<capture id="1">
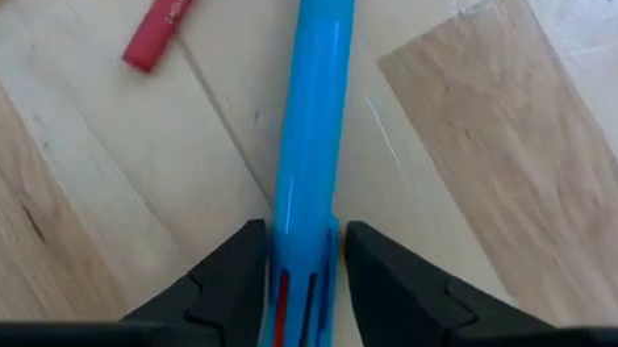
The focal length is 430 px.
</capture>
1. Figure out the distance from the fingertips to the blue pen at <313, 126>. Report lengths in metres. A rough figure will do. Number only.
0.04
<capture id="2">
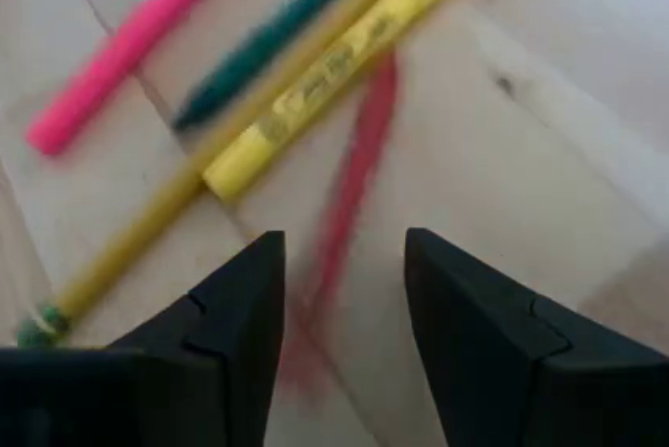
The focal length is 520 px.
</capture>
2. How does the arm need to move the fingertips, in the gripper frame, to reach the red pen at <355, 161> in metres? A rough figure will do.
right by 0.00, up by 0.01 and forward by 0.02
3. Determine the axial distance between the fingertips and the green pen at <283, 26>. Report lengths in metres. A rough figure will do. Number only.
0.06
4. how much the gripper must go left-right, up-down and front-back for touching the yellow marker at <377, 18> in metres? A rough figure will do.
right by 0.01, up by 0.05 and forward by 0.05
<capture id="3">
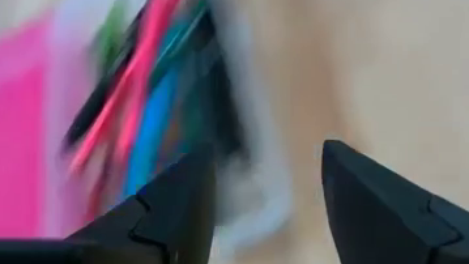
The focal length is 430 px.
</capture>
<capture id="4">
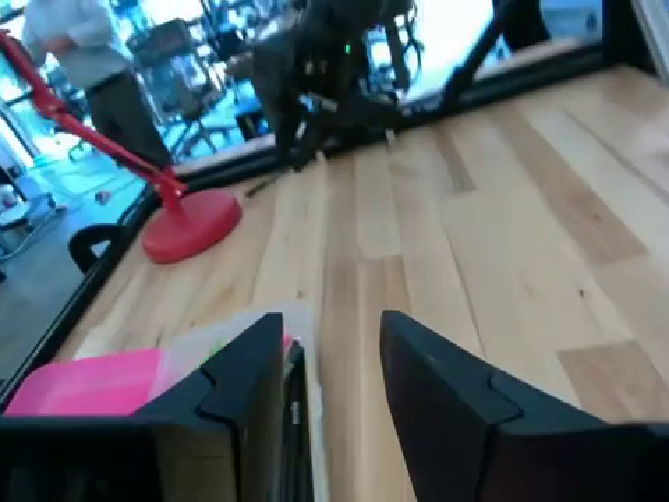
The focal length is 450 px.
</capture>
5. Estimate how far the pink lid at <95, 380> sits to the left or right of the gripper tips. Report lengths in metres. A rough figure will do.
left by 0.19
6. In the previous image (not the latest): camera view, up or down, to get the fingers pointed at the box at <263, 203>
down
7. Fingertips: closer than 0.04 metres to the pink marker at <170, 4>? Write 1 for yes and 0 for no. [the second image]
0
